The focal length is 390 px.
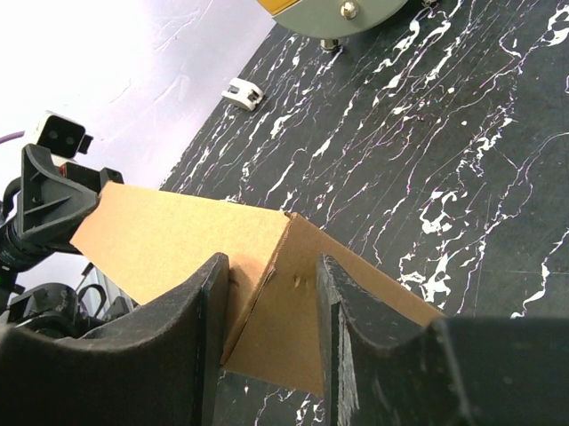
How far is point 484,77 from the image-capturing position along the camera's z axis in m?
0.323

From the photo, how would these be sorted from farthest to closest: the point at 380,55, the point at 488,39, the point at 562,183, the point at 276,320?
the point at 380,55 > the point at 488,39 > the point at 562,183 > the point at 276,320

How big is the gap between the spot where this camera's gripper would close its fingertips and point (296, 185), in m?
0.289

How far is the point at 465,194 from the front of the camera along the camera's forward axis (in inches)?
11.26

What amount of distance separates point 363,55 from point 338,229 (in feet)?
0.758

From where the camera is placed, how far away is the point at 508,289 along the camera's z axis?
0.777ft

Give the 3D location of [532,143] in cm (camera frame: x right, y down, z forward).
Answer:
(17.6, -5.0, 26.8)

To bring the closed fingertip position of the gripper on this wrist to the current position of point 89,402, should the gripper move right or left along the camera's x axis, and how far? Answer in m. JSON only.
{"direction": "left", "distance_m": 0.020}

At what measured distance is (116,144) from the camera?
29.61 inches

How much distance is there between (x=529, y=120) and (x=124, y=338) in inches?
12.14

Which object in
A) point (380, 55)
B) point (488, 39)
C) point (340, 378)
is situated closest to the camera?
point (340, 378)

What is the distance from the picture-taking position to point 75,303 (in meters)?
0.516

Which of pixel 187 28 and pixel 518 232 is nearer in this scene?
pixel 518 232

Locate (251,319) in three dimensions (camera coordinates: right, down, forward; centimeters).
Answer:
(-1.1, 3.5, 12.5)

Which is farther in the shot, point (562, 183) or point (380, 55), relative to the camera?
point (380, 55)

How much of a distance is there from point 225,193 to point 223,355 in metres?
0.425

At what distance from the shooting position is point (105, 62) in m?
0.697

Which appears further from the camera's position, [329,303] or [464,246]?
[464,246]

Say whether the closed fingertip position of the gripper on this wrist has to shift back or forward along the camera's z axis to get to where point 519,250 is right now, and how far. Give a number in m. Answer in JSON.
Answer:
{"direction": "forward", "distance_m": 0.093}

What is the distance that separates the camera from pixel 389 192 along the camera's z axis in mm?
337

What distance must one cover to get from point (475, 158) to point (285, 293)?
0.754 feet

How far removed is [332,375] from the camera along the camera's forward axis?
9.7cm

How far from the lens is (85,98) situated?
0.701 metres

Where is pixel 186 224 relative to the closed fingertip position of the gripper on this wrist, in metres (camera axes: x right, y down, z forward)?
(-0.040, -0.014, 0.025)

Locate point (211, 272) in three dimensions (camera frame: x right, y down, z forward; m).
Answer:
(-0.022, 0.018, 0.119)

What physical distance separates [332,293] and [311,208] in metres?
0.297

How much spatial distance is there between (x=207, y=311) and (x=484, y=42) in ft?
1.178
